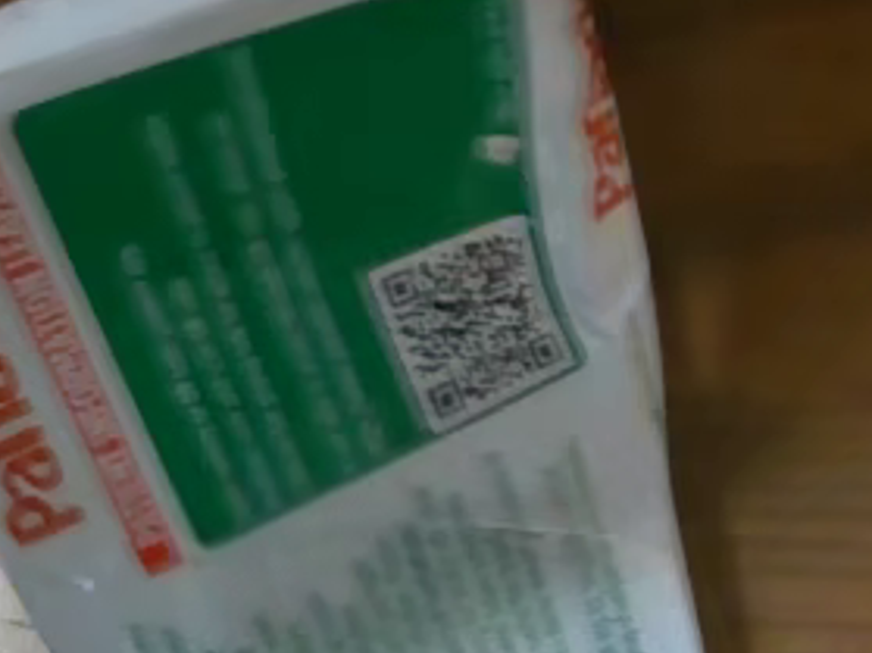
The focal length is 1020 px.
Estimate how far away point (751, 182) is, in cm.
9.8
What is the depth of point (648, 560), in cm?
8.3
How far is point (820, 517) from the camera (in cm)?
11.3
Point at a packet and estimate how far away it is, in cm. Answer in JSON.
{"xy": [220, 229], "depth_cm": 6.8}
